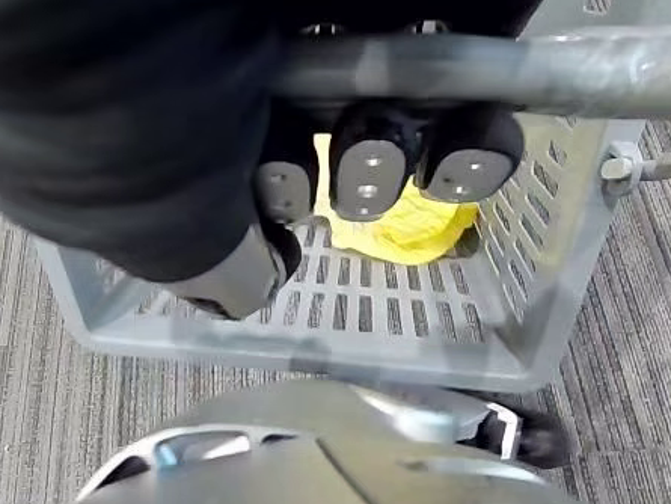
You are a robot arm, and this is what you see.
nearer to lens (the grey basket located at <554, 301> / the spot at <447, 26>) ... the spot at <447, 26>
